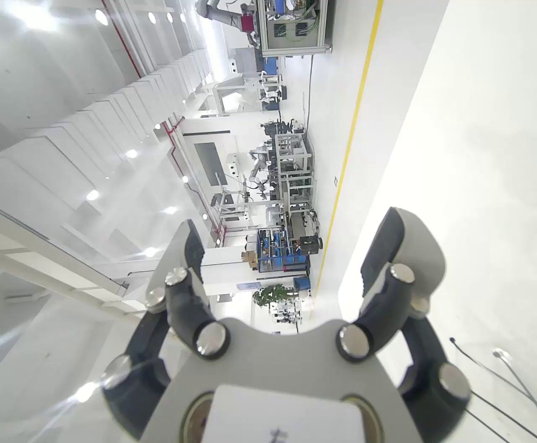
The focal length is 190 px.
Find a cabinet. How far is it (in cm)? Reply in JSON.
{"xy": [293, 25], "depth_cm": 242.9}
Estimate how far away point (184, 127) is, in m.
6.25
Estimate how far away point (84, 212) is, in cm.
359.3
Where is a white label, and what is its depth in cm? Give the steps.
Position in the image: (285, 413)
Edge pixels: (209, 414), (361, 414)
Size in the image = 361 - 209 = 152 px
Real size ≈ 3.4 cm
Distance from the camera = focal length × real size / size in the image = 190 × 3.4 / 152 = 4.2 cm
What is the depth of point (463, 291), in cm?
24.1
